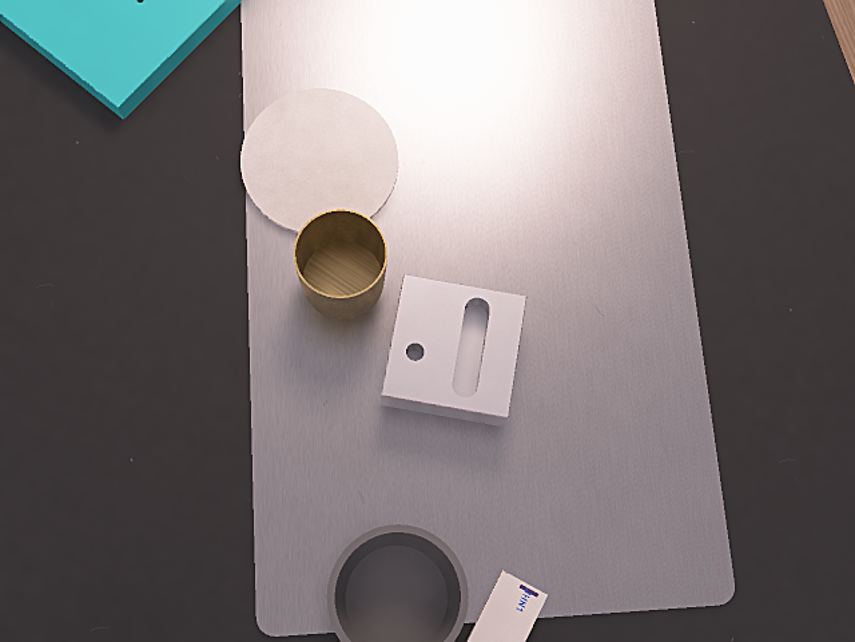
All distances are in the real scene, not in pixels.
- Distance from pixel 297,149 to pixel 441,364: 163 mm
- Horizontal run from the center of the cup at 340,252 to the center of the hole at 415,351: 64 mm
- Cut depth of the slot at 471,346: 15 mm
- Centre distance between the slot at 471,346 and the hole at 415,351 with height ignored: 31 mm
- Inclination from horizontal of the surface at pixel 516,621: 0°
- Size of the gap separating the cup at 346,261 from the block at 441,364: 10 mm
